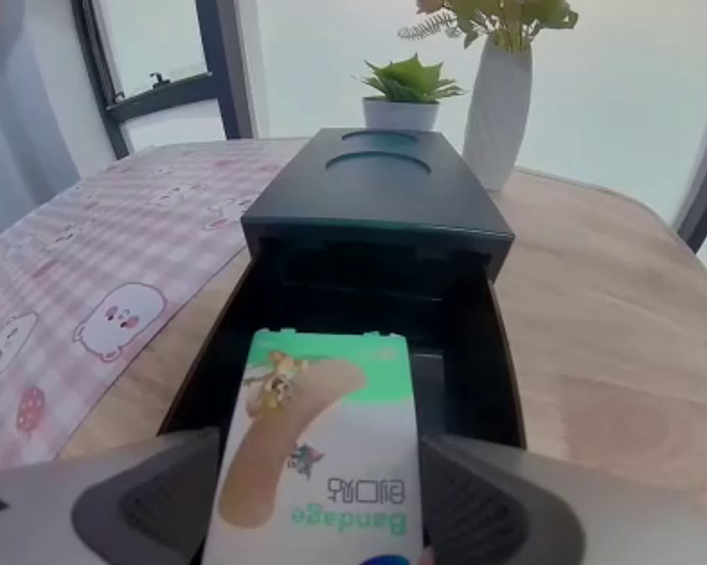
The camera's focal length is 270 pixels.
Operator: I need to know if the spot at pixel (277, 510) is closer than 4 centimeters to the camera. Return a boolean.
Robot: False
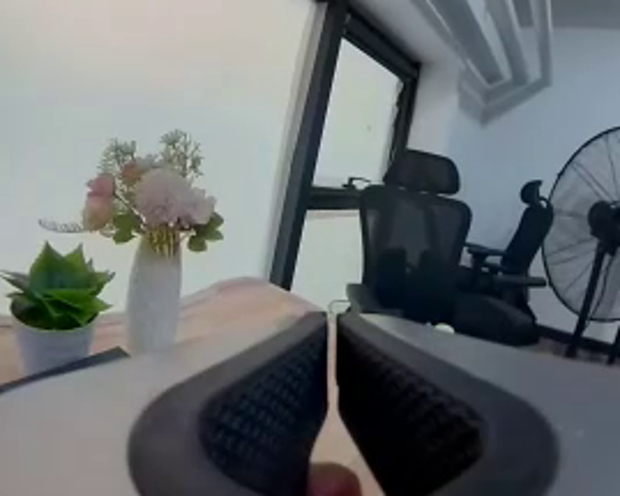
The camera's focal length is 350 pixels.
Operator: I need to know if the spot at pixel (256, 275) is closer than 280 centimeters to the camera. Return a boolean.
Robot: True
